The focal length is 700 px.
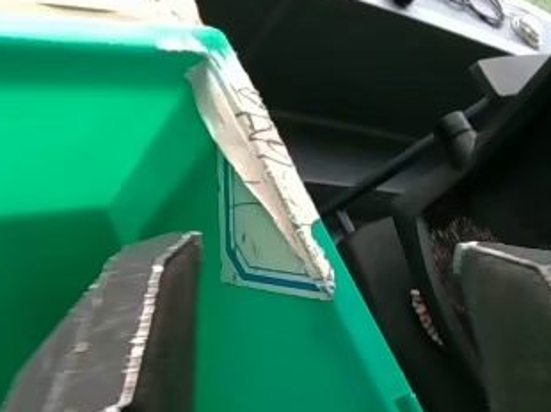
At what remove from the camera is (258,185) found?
9.17 inches

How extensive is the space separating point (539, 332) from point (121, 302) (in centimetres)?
4.7

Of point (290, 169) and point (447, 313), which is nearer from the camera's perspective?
point (290, 169)

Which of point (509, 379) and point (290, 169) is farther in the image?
point (290, 169)

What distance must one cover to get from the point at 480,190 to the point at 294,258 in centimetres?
67.1

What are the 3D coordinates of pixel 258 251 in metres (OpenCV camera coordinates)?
(-0.006, 0.015, 0.237)

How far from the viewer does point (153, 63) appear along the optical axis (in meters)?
0.236

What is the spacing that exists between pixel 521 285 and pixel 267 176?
15.3 cm

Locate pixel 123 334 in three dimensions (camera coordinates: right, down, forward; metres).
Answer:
(-0.015, 0.013, 0.071)

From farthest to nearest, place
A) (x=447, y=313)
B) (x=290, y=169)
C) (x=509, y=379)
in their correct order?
(x=447, y=313)
(x=290, y=169)
(x=509, y=379)

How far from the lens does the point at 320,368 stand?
0.226 m

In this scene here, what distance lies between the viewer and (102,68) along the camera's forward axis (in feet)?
0.737

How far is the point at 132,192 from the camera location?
28.2 cm

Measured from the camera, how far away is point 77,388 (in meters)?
0.064

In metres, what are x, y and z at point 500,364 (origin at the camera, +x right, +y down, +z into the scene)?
(0.029, 0.021, 0.090)

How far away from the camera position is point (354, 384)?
0.218 metres

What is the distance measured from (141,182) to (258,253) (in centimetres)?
6.7

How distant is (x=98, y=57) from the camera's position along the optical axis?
0.723ft

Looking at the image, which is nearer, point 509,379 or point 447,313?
point 509,379

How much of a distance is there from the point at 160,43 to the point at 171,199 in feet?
0.198

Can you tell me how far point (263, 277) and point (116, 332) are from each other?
167mm

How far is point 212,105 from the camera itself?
24.4 cm

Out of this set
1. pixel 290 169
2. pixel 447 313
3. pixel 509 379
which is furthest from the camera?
pixel 447 313
